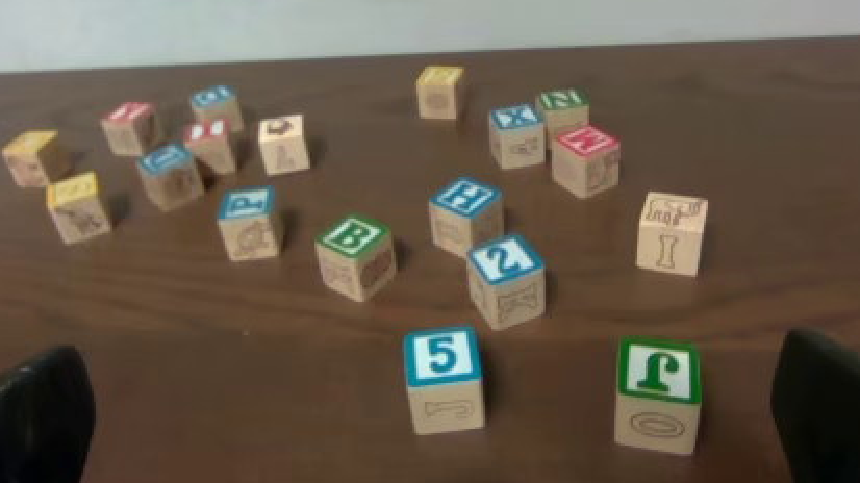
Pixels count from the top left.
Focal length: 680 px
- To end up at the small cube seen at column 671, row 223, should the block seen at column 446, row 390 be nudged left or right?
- Right.
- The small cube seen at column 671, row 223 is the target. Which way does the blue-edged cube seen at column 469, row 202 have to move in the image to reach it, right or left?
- Right.
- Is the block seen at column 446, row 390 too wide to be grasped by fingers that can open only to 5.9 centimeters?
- Nope.
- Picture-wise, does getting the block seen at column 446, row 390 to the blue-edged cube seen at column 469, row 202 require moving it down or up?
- Up.
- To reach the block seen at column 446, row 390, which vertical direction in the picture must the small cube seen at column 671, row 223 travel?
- Down.
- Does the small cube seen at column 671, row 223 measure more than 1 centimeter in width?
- Yep.
